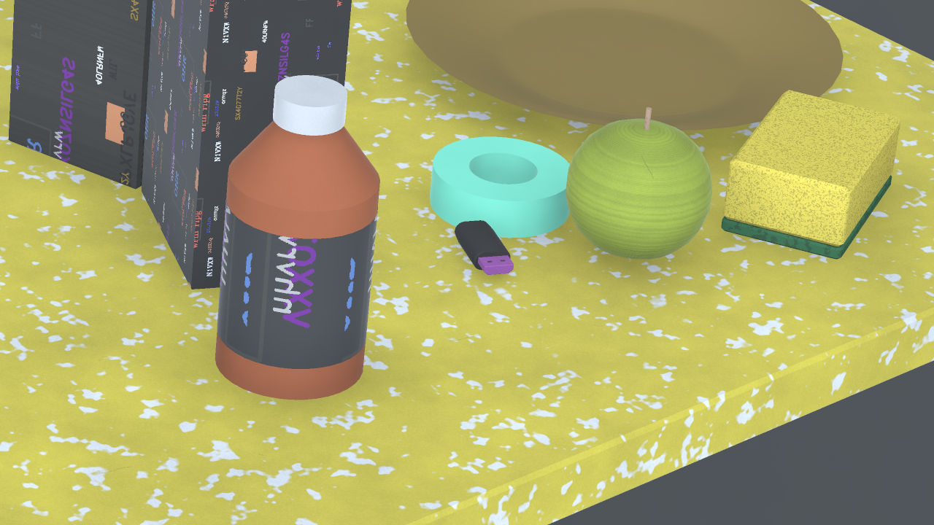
[INFO] Euclidean distance the sponge at <811, 174> to the plate at <633, 55>: 0.2 meters
[INFO] the plug at <484, 247> depth from viewpoint: 1.8 meters
[INFO] the plate at <633, 55> observed depth: 2.0 meters
[INFO] the sponge at <811, 174> depth: 1.8 meters
